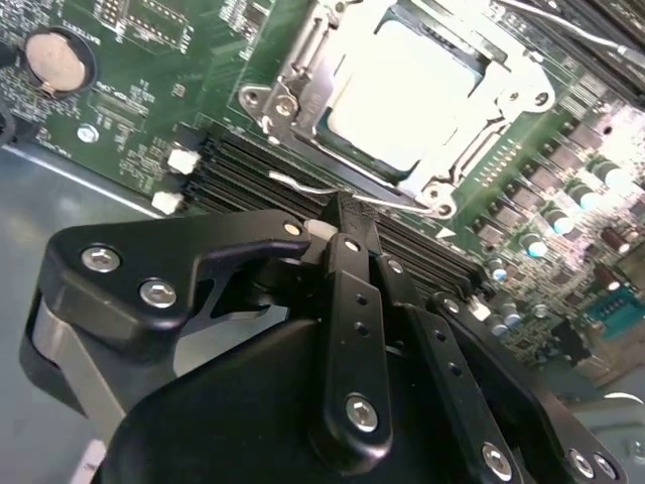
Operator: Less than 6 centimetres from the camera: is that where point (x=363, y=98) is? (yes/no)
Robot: no
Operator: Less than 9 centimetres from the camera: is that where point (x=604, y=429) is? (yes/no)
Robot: no
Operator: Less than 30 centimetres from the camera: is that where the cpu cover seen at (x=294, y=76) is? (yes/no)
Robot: yes
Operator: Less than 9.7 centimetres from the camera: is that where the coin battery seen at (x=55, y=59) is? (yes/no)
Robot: no
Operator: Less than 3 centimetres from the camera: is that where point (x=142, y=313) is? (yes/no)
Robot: no
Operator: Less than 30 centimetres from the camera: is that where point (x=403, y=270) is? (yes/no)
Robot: yes
